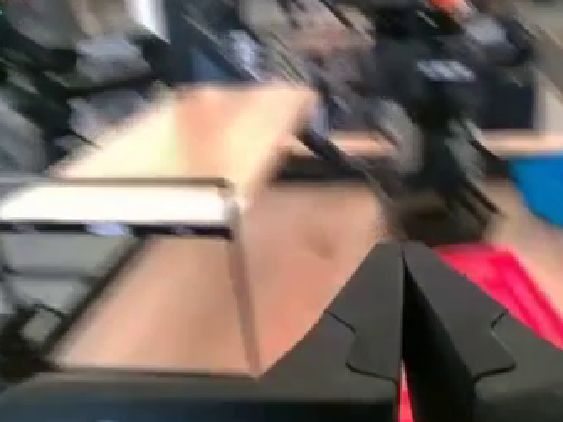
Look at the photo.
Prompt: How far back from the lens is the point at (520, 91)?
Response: The camera is 235.5 cm from the point at (520, 91).

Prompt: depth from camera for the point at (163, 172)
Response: The camera is 48.7 cm from the point at (163, 172).

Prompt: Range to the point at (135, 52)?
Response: The camera is 109.2 cm from the point at (135, 52).

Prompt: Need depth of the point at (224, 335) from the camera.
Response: 49.9 cm.

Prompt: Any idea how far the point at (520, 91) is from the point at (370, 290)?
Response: Looks like 257.6 cm.

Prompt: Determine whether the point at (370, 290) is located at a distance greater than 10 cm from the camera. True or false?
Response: false

